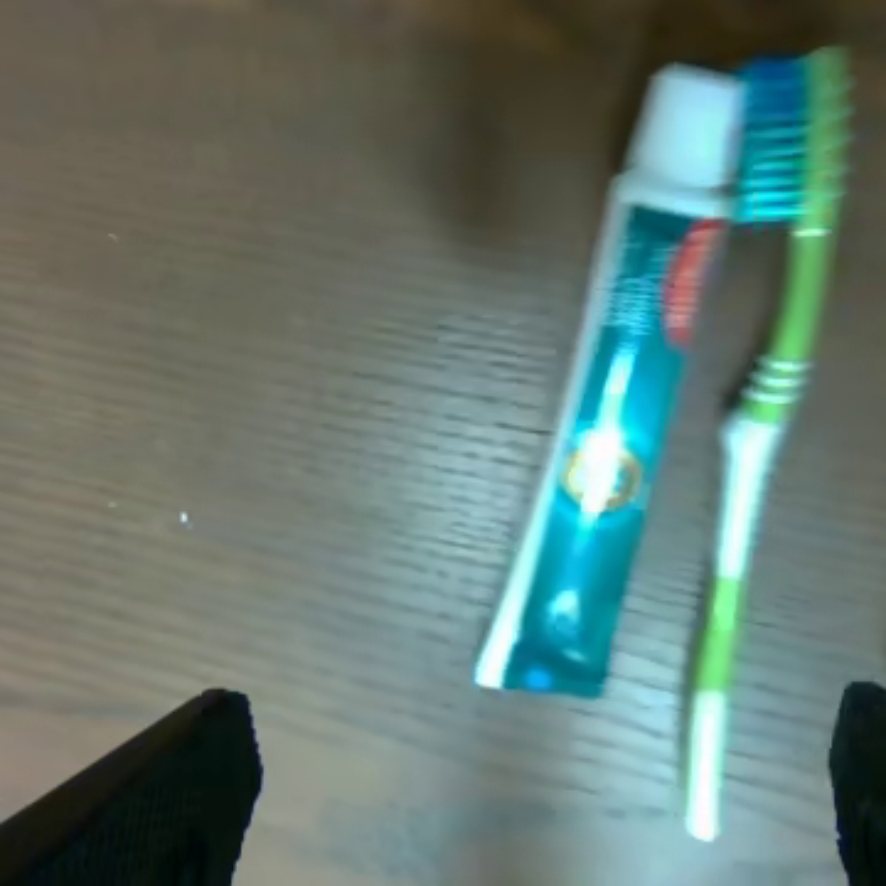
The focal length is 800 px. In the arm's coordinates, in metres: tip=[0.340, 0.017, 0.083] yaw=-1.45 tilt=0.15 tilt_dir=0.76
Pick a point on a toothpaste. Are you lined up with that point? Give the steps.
Toothpaste: at (616, 419)
Going straight down, the gripper lands at: (552, 479)
Offset right in the picture ~ 0.013 m
Offset up in the picture ~ 0.016 m
Picture right, in the arm's axes = (cos(yaw), sin(yaw)) = (cos(-1.45), sin(-1.45)) = (0.121, -0.993)
Picture up, in the arm's axes = (-sin(yaw), cos(yaw)) = (0.993, 0.121)
Move = offset right * picture right + offset up * picture up = 0.013 * (0.121, -0.993) + 0.016 * (0.993, 0.121) = (0.017, -0.011) m
New position = tip + move = (0.340, 0.017) + (0.017, -0.011) = (0.357, 0.006) m
Distance to move = sqrt(0.017**2 + (-0.011)**2) = 0.02025 m
Lined up (within 0.02 m)? 0.02025 >= 0.02, so no
